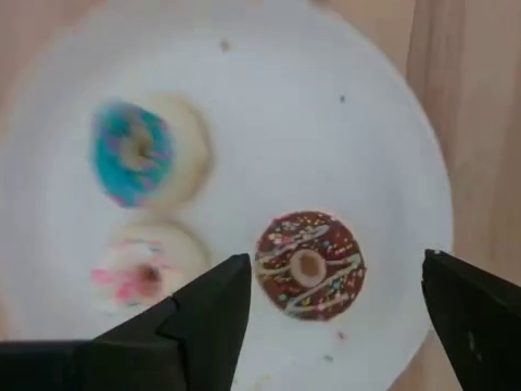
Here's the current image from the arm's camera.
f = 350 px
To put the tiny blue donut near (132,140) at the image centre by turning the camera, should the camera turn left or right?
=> left
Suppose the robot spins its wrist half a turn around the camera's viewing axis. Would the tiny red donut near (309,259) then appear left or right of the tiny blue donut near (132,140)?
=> left
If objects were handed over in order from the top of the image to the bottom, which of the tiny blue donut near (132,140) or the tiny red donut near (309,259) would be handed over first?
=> the tiny blue donut
